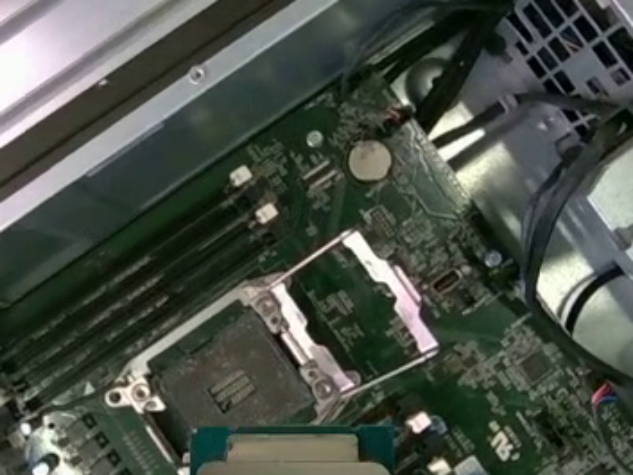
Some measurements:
[request] Depth of the thin silver-grey metal cpu cover seen at (407, 312) from the viewer? Report lengths in inches.
[reply] About 11.4 inches.
[request] Compute the depth of the point at (508, 276) in camera coordinates. Report lengths in inches.
[reply] About 13.4 inches.
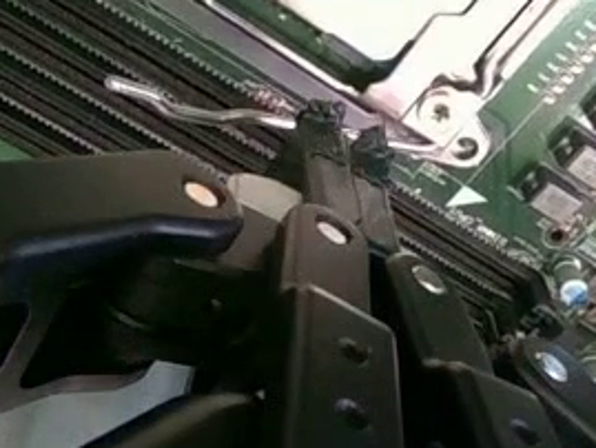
[request] Depth of the point at (541, 187) from the viewer? Report lengths in inches.
[reply] About 7.4 inches.
[request] Compute the depth of the point at (548, 398) in camera coordinates. Report lengths in inches.
[reply] About 4.4 inches.
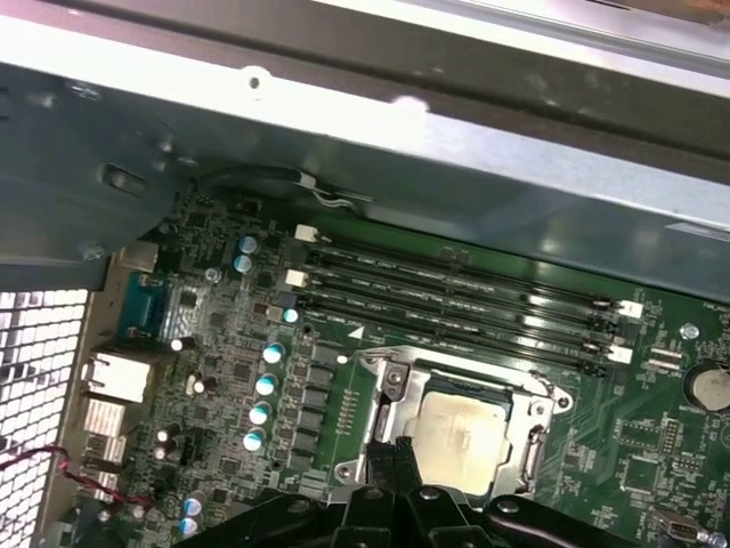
[request] Depth of the green board seen at (229, 377) from the viewer? Report lengths in inches.
[reply] About 8.4 inches.
[request] Compute the depth of the point at (400, 94) in camera coordinates. Report lengths in inches.
[reply] About 2.6 inches.
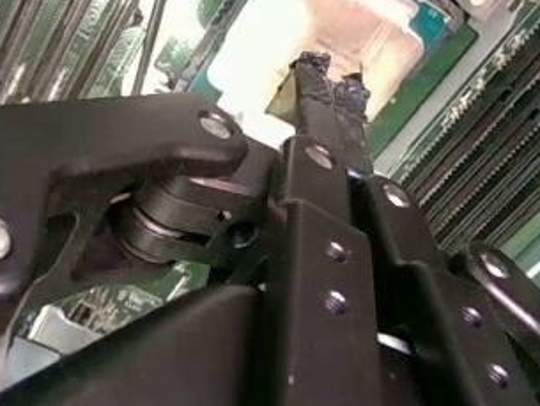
[request] Depth of the cpu seen at (305, 7) from the viewer? Report lengths in inches.
[reply] About 6.4 inches.
[request] Compute the depth of the point at (312, 144) in camera coordinates. Report lengths in inches.
[reply] About 5.0 inches.
